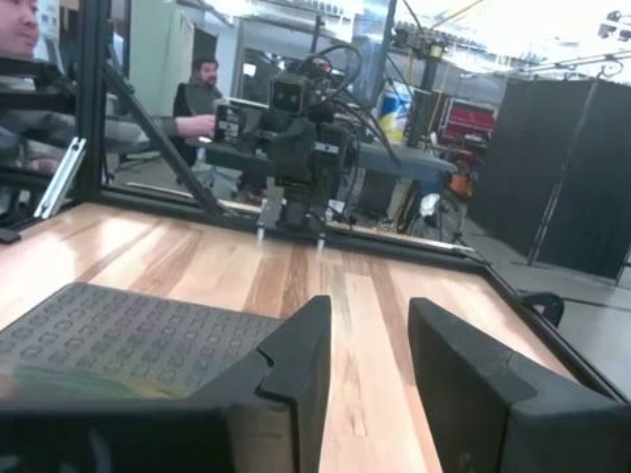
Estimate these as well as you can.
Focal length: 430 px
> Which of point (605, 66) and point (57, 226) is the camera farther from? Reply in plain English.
I think point (605, 66).
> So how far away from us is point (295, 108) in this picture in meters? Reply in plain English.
About 0.59 meters from the camera.
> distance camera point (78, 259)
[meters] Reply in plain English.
Close to 0.54 meters.
